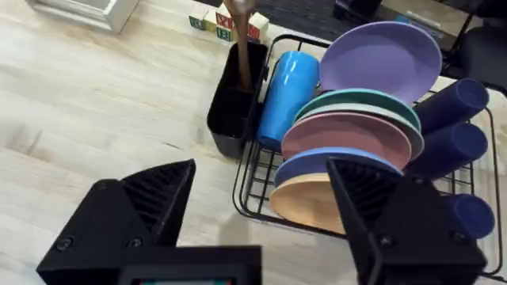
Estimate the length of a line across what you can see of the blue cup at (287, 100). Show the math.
Physical size ≈ 16.2 cm
Edges: (270, 148), (304, 53)
Size in the image = √((304 - 270)² + (148 - 53)²) = 101 px
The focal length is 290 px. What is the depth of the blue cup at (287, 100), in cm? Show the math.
Distance = focal length × physical size / size in the image = 290 × 16.2 / 101 = 46.5 cm
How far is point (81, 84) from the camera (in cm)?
52.5
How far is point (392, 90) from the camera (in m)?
0.487
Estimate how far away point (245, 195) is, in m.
0.469
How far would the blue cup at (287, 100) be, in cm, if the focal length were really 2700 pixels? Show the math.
Distance = focal length × physical size / size in the image = 2700 × 16.2 / 101 = 433.1 cm
